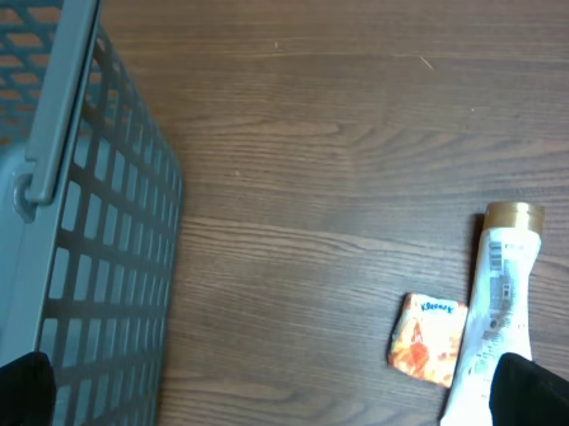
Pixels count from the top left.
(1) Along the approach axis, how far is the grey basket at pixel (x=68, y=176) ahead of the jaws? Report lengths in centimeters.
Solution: 11.3
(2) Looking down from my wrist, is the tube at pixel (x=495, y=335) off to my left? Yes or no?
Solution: no
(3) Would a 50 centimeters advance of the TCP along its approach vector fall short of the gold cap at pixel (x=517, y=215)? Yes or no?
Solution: no
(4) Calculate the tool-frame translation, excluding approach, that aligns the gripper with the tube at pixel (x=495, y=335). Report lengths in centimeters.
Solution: 19.6 to the right; 16.3 down
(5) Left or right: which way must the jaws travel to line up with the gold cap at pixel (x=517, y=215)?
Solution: right
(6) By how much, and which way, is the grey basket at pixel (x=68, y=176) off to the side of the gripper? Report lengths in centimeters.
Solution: 9.3 to the left
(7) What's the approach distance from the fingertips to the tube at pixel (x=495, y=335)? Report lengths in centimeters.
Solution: 20.6
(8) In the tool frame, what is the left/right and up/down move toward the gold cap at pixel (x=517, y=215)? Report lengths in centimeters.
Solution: 21.8 to the right; 7.4 down
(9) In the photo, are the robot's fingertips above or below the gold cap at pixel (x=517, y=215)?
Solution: below
